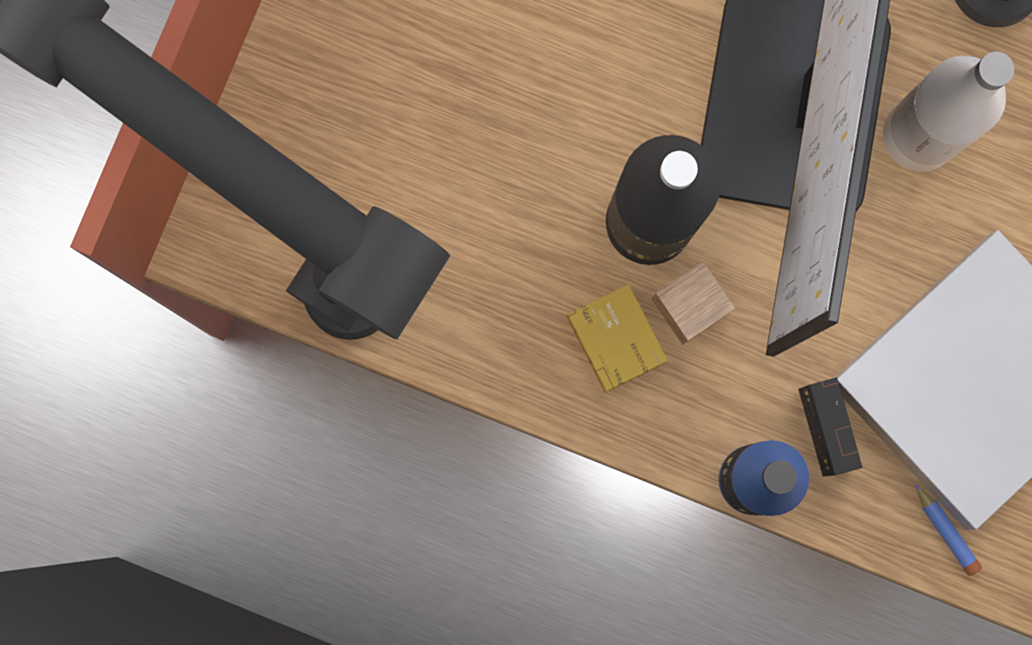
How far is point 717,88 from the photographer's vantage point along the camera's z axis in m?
2.00

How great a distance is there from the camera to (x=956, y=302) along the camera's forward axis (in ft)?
6.37

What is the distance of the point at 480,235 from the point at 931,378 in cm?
46.5

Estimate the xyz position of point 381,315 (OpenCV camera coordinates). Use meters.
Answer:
(-0.098, -0.005, 1.453)

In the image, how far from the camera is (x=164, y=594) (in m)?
2.36

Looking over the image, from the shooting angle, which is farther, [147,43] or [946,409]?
[147,43]

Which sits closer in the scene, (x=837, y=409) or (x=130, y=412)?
(x=837, y=409)

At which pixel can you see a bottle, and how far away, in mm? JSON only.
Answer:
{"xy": [662, 199], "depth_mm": 1719}

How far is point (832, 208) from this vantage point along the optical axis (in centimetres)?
157.7

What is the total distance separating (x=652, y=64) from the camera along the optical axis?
2.01 m

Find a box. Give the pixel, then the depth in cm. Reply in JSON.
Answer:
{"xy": [830, 427], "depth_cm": 190.5}

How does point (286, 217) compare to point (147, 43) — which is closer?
point (286, 217)

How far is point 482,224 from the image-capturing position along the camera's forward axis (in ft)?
6.52

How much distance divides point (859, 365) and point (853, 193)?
0.45 m

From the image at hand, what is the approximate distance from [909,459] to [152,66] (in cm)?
84.9

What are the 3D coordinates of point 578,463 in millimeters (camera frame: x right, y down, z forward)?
(82, 184, 2608)

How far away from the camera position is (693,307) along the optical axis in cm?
192.8

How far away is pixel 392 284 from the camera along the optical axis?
4.767ft

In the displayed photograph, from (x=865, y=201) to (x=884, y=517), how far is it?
315 millimetres
